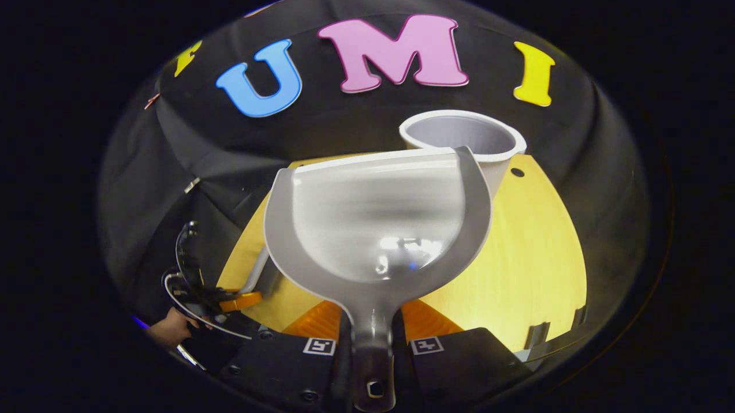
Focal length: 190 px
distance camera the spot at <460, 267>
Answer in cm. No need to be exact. 11
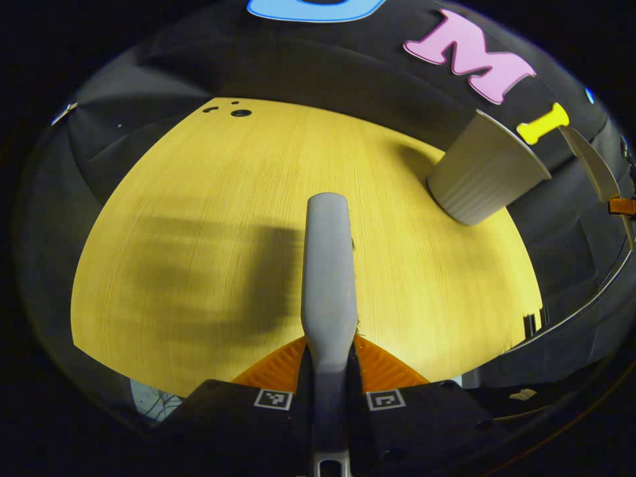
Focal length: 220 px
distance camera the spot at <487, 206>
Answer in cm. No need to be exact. 32
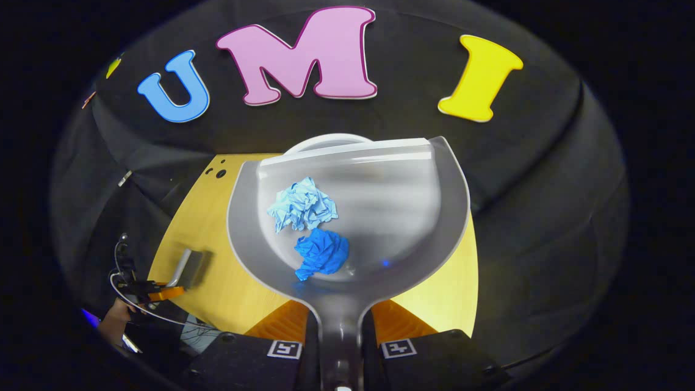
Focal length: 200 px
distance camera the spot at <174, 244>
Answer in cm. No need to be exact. 38
